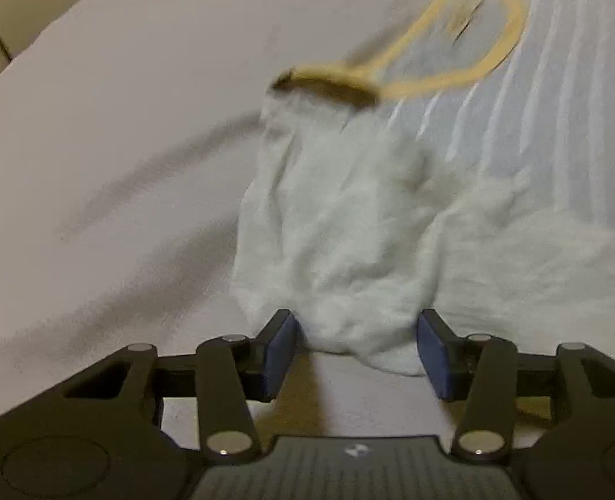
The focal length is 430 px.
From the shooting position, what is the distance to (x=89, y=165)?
0.27m

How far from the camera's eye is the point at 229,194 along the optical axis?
0.21m

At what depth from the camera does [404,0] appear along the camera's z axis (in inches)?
11.93

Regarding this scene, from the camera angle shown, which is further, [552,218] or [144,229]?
[144,229]

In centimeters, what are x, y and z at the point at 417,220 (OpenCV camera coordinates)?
(4.5, -1.2, 17.3)

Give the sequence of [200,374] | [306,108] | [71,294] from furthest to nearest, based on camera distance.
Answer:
[306,108] → [71,294] → [200,374]

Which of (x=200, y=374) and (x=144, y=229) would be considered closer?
(x=200, y=374)

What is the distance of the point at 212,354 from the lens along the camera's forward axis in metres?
0.10

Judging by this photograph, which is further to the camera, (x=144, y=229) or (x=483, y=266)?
(x=144, y=229)

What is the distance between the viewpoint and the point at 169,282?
7.51 inches

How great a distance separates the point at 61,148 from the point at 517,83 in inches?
13.01

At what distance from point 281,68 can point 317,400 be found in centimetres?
22.3

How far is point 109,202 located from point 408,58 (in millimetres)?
207

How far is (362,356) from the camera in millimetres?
148

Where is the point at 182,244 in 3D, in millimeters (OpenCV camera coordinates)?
(-60, -2, 201)

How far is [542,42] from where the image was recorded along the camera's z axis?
0.23 metres

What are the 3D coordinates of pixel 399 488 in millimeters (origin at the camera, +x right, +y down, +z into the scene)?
(12, 34, 53)

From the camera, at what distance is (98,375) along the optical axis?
0.09m

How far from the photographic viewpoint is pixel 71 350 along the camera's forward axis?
177 mm

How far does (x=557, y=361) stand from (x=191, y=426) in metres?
0.12

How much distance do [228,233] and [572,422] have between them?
16.7 centimetres

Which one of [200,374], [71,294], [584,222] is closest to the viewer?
[200,374]

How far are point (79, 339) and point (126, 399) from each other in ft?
0.41
